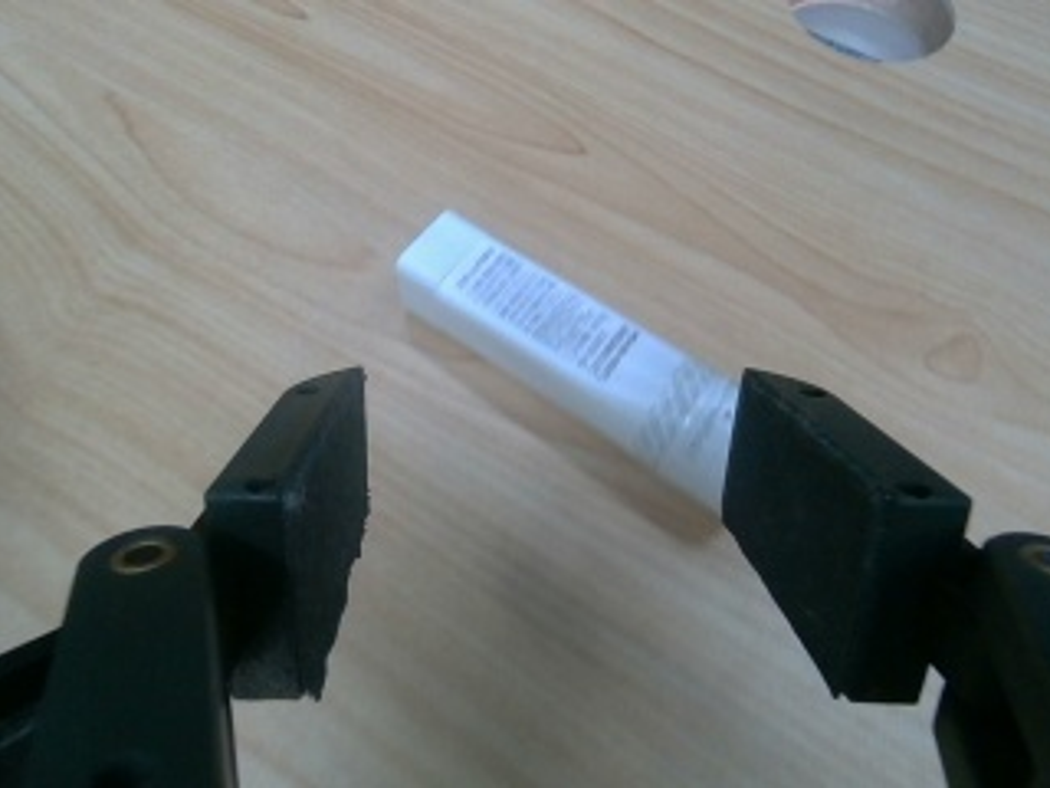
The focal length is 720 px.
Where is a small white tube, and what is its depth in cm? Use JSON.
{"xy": [556, 336], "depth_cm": 14.5}
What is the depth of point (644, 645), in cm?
13.9
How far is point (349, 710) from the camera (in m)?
0.13
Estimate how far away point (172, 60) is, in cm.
20.9
